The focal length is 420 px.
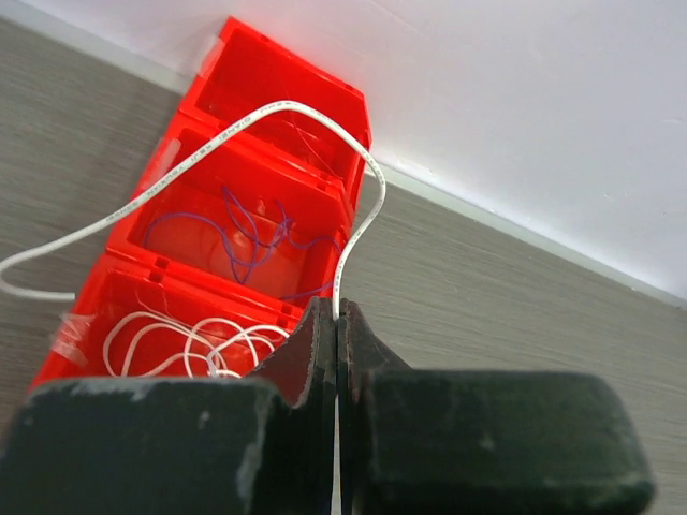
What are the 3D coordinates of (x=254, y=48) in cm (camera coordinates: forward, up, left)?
(38.1, 19.2, 8.2)

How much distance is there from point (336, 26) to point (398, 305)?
0.899ft

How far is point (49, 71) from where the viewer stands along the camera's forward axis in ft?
1.169

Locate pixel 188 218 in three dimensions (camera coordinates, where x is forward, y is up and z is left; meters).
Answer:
(0.368, 0.036, 0.137)

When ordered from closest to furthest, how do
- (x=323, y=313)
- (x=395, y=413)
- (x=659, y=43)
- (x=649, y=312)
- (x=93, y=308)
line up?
(x=395, y=413) < (x=323, y=313) < (x=93, y=308) < (x=659, y=43) < (x=649, y=312)

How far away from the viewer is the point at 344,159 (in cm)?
44.4

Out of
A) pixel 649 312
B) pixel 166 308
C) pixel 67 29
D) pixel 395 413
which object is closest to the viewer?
pixel 395 413

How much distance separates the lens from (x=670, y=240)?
616 mm

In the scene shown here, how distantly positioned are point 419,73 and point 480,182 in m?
0.189

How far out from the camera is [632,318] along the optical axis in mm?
659

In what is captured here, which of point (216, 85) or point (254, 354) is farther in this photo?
point (216, 85)

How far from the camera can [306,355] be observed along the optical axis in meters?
0.093

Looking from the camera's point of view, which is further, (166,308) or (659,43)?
(659,43)

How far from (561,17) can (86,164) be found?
0.408 m

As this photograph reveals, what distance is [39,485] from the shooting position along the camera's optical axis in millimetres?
29

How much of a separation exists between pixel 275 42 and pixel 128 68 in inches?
5.75

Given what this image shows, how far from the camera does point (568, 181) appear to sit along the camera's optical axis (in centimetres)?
52.1

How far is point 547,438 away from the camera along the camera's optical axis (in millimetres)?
32

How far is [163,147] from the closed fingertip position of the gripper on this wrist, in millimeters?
216

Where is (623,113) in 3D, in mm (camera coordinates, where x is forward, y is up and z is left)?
(419, 147, -280)

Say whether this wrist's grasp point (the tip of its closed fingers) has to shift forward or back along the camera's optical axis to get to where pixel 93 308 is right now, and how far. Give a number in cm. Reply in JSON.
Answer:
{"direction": "forward", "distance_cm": 9.4}

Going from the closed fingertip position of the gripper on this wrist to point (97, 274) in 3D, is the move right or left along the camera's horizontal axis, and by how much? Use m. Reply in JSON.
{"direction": "left", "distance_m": 0.144}

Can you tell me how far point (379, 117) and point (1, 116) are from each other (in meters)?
0.338

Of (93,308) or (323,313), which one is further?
(93,308)

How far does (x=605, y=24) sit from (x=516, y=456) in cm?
42.5

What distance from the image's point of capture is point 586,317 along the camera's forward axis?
60.1 centimetres

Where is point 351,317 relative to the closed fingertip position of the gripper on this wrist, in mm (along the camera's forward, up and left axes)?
(-24, 1, -5)
